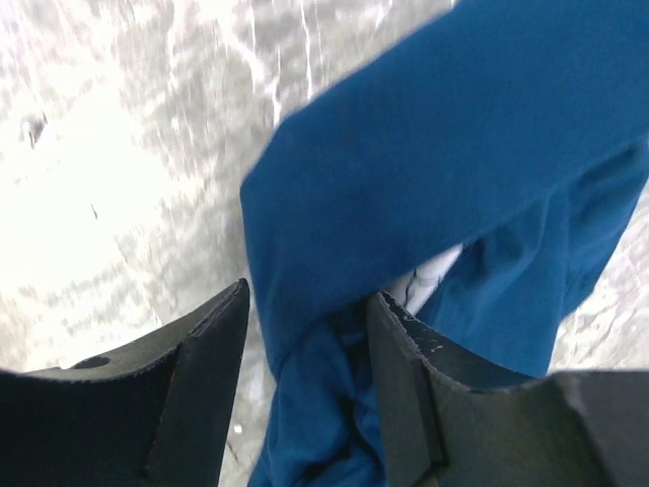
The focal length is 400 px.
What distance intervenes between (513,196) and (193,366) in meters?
0.109

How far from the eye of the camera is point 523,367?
0.620ft

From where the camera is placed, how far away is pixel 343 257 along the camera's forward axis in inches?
5.66

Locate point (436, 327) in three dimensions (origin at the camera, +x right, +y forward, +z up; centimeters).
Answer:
(4.7, 16.3, -3.3)

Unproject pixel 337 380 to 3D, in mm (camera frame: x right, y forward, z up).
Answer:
(6, 159, -54)

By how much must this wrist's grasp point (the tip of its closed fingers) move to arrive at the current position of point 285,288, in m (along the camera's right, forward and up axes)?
(-0.008, 0.002, 0.001)

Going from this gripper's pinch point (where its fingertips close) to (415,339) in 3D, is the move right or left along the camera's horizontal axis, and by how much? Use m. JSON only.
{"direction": "right", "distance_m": 0.027}

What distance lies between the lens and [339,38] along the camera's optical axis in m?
0.185

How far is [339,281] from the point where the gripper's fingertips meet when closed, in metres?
0.013

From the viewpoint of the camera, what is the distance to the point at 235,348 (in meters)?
0.129

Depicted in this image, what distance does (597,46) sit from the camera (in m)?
0.120

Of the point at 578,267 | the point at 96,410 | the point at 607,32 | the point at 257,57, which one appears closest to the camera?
the point at 96,410

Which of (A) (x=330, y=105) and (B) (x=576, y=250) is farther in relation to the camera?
(B) (x=576, y=250)

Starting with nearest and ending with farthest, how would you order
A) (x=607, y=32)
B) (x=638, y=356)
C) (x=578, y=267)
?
(x=607, y=32), (x=578, y=267), (x=638, y=356)

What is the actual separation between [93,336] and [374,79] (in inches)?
6.37

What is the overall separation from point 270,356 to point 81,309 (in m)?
0.088

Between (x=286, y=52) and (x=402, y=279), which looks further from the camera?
(x=286, y=52)

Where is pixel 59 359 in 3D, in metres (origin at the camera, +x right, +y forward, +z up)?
(-0.118, 0.176, -0.051)

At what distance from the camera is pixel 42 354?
173 millimetres

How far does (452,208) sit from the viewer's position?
0.433 feet

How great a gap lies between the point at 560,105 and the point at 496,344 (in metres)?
0.107

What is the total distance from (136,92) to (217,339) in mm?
119

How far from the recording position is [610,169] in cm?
17.9

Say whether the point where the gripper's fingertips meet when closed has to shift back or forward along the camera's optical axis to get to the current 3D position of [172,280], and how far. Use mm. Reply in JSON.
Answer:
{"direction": "forward", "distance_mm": 34}

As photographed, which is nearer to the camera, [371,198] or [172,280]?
[371,198]

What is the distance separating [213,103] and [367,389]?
0.454 feet

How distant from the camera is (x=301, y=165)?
5.93 inches
